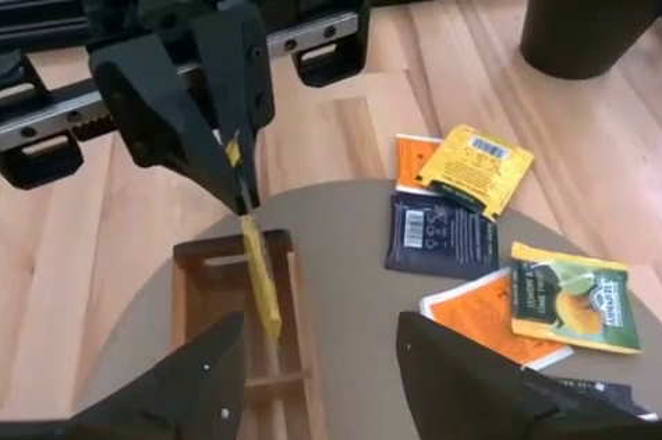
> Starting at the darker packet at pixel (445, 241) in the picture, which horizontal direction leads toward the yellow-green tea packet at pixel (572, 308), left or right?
Right
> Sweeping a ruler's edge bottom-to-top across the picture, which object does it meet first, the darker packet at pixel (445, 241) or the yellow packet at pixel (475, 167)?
The darker packet
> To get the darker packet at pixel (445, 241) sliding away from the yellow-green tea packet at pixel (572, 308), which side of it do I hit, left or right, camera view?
Right
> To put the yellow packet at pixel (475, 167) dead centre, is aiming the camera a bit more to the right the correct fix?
Yes
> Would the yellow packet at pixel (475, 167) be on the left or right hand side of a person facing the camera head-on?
Left
